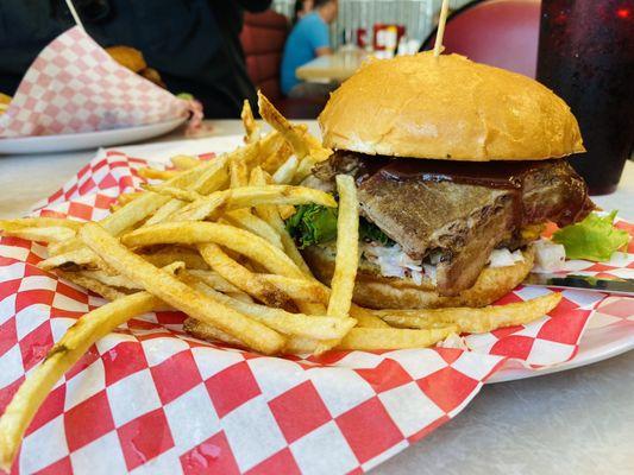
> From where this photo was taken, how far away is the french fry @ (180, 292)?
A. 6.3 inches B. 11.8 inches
B
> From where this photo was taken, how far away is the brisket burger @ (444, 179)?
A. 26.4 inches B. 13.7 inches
B
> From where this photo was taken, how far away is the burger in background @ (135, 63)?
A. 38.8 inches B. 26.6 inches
B
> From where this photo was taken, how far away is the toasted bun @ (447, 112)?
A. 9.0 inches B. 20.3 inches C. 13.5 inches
C
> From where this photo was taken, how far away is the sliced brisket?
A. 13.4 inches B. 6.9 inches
A
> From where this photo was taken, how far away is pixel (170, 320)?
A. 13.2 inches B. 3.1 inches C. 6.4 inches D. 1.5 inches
A
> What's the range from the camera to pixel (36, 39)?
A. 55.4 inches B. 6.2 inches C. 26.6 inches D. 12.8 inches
C
